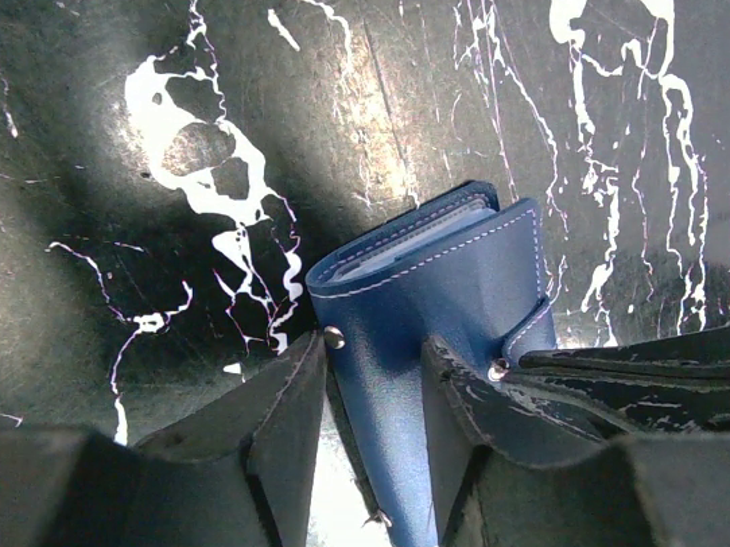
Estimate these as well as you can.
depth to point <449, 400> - 10.1 cm
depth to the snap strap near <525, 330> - 17.0 cm
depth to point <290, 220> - 14.0 cm
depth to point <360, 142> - 14.4 cm
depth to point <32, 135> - 10.8 cm
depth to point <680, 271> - 23.9 cm
